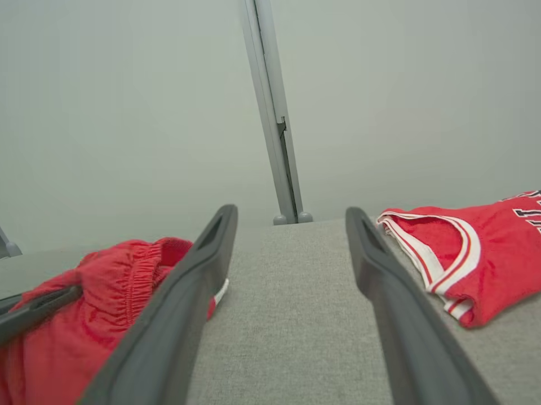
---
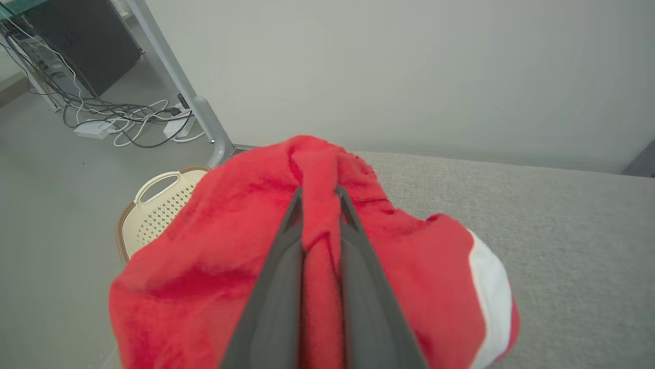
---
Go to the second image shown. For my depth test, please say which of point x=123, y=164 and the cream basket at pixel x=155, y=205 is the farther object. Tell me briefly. Point x=123, y=164 is deeper.
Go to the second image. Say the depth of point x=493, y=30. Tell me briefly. Somewhere near 358 millimetres.
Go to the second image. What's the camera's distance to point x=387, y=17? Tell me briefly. Looks like 389 millimetres.
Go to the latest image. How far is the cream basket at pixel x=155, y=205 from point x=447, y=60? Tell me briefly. Roughly 697 millimetres.
